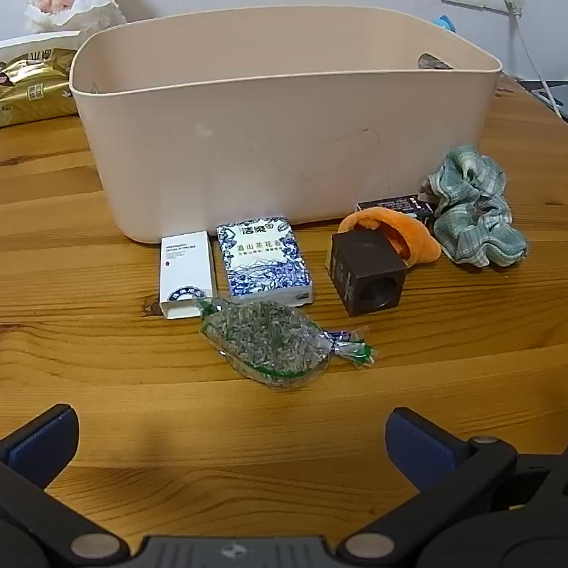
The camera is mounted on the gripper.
1. Pulling a string tight with the dark brown cube at pixel 368,272 as the anchor and the green plaid scrunchie as the far end, which way does it stretch in the image, right or left?
right
2. Were the gold packet at pixel 33,90 and the dark brown cube at pixel 368,272 swapped, would the camera then see the dark brown cube at pixel 368,272 to the right or left of the gold packet at pixel 33,90?
left
3. If you ran a tape measure from the lens to each object, which of the dark brown cube at pixel 368,272 or the gold packet at pixel 33,90 would give the smaller reading?
the dark brown cube
4. Loading items starting from the right side of the image, is the green plaid scrunchie loaded before or after the gold packet at pixel 33,90?
before
